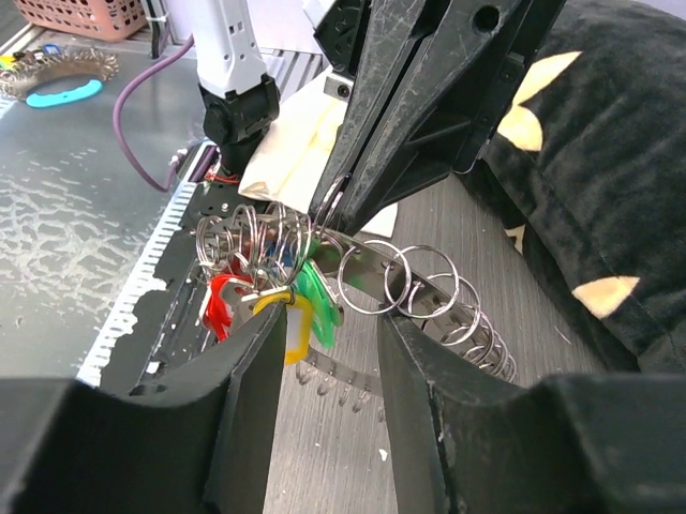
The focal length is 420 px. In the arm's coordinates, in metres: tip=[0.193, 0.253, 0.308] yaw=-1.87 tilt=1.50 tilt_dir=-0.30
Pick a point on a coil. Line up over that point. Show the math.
Coil: at (268, 246)
Spot straight below the gripper: (331, 312)
Gap right in the picture ≈ -0.022 m
Gap up in the picture ≈ 0.015 m
Picture right, in the arm's axes = (cos(yaw), sin(yaw)) = (cos(-1.87), sin(-1.87)) = (-0.295, -0.956)
Picture up, in the arm's axes = (-sin(yaw), cos(yaw)) = (0.956, -0.295)
Move = gap right × picture right + gap up × picture up = -0.022 × (-0.295, -0.956) + 0.015 × (0.956, -0.295) = (0.021, 0.017) m
New position = tip + move = (0.193, 0.253) + (0.021, 0.017) = (0.214, 0.270) m
Distance to move = √(0.021² + 0.017²) = 0.027 m
Lined up before the move (within 0.02 m)? 0.027 ≥ 0.02, so no
